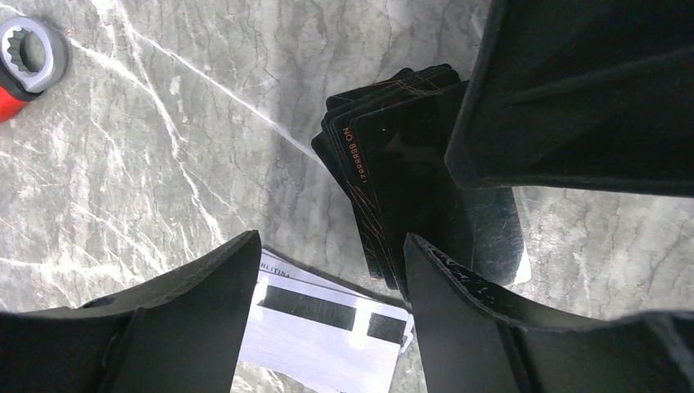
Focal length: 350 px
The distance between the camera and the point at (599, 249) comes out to 0.146 meters.
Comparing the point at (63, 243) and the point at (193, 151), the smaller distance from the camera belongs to the point at (193, 151).
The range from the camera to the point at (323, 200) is 0.164 meters.
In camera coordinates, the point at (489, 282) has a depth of 0.092 meters.
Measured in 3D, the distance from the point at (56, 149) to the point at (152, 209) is 0.062 meters.
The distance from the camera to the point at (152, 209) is 0.181 meters.
